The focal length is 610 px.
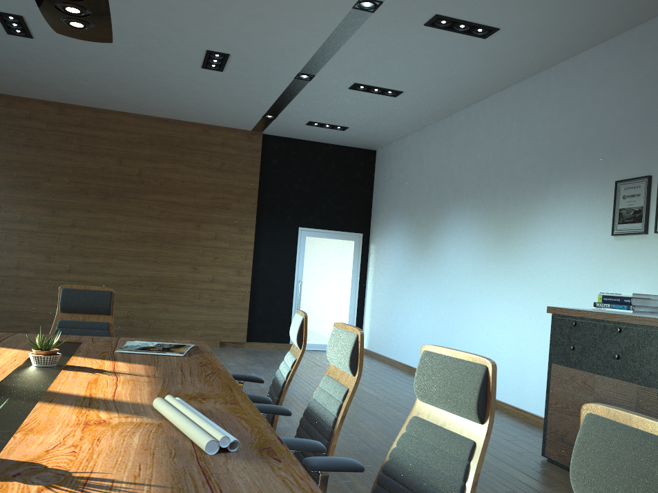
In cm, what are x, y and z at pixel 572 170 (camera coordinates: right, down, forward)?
(238, -74, 597)

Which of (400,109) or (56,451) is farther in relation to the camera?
(400,109)

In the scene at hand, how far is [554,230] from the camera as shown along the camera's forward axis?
20.2 feet

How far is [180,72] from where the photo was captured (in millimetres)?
7669

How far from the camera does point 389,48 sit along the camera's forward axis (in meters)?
6.34

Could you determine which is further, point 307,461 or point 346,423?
point 346,423

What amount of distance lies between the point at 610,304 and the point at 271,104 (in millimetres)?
5581

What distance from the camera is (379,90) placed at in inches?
306

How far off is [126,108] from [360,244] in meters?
4.53

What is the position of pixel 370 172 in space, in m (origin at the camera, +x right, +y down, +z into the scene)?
(0.76, -1.35, 11.25)

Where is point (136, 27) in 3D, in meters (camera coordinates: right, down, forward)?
(-1.96, -2.23, 6.34)

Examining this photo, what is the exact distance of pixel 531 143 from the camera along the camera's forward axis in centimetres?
668

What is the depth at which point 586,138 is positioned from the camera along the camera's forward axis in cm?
583

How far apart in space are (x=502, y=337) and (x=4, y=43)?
21.7ft

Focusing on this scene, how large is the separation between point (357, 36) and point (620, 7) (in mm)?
2351

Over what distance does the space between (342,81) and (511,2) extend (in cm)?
273

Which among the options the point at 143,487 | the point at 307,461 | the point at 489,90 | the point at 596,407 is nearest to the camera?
the point at 596,407

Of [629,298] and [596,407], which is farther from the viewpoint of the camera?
[629,298]

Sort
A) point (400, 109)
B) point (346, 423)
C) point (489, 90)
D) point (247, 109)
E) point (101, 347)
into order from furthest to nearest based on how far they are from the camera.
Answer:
1. point (247, 109)
2. point (400, 109)
3. point (489, 90)
4. point (346, 423)
5. point (101, 347)

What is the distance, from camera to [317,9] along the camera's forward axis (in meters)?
5.56

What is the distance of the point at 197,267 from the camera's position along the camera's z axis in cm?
1020

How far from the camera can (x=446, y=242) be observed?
8339 millimetres

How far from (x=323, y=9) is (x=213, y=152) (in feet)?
16.9
